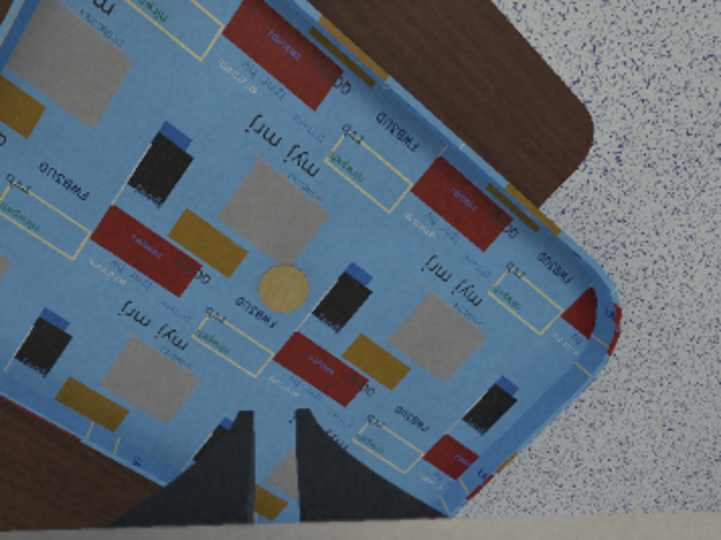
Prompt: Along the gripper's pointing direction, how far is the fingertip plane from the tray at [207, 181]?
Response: roughly 12.1 cm

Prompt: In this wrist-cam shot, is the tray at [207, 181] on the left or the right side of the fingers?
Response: left

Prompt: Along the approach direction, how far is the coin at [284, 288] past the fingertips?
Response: roughly 11.8 cm

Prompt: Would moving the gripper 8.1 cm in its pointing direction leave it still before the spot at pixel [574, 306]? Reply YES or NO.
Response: YES

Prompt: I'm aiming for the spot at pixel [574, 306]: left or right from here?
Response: right

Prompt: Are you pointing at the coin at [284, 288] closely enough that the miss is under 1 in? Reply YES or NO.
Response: YES

